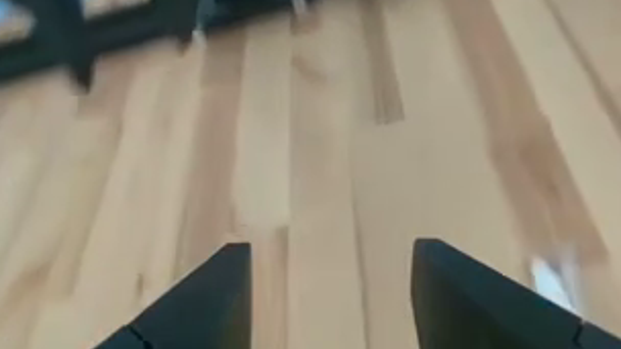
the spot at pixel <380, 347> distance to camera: 0.36 m
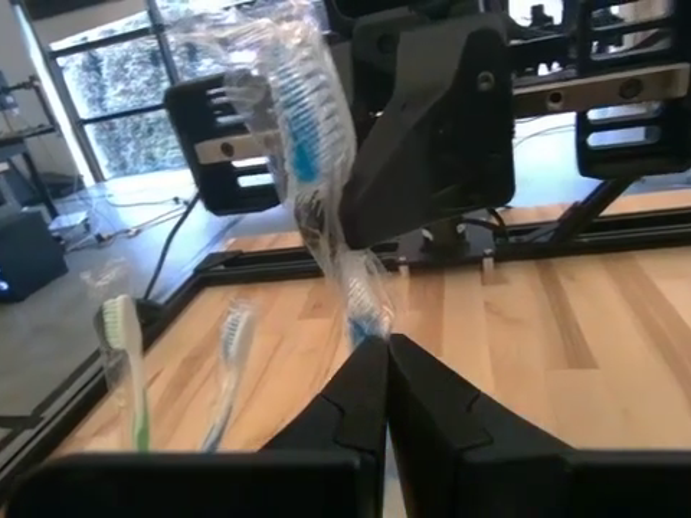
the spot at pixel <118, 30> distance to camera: 4.45 m
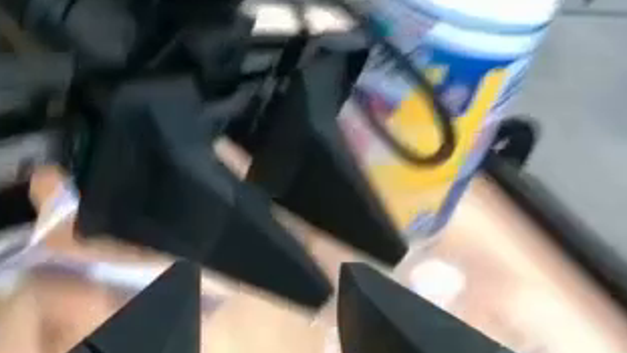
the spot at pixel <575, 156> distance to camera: 2.69 m
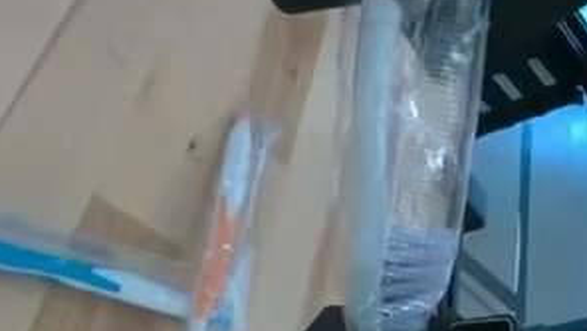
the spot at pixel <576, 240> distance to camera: 2.55 m
